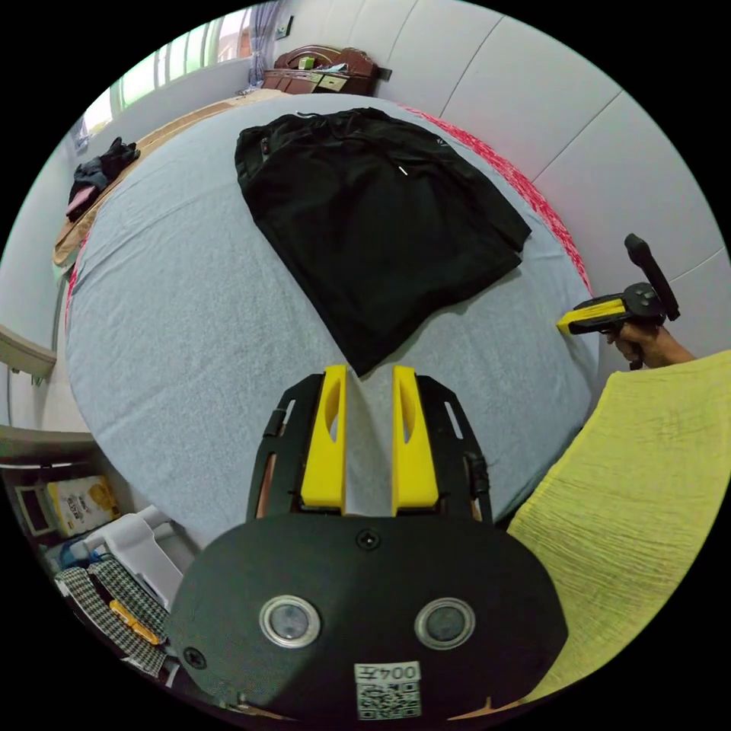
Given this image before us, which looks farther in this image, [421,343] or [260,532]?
[421,343]

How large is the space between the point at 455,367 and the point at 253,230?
0.957 ft

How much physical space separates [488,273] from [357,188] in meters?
0.223

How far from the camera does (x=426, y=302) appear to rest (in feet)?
0.749

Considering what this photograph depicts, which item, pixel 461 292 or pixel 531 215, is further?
pixel 531 215

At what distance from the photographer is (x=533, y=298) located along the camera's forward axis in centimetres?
28.2

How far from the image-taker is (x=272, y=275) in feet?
0.668

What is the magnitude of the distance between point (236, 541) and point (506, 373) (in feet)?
0.951

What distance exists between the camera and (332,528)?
48mm

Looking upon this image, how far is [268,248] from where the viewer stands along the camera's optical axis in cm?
20.8

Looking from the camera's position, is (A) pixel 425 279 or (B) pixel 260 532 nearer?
(B) pixel 260 532

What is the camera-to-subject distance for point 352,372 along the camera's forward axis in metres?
0.201

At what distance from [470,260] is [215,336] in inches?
12.95

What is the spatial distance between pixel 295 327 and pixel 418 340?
0.410 feet

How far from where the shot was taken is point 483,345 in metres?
0.238

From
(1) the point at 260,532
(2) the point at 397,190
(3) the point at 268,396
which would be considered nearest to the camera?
(1) the point at 260,532

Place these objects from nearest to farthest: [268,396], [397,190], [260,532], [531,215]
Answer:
[260,532] < [268,396] < [397,190] < [531,215]

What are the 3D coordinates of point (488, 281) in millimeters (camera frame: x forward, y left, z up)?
(260, -166, 129)

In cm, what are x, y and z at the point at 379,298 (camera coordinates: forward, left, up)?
(21.5, -1.0, 7.7)

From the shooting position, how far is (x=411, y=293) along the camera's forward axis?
0.225 meters

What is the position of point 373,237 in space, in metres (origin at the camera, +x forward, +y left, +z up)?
(0.230, -0.005, 0.163)

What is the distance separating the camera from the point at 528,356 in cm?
25.3

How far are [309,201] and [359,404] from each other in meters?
0.259
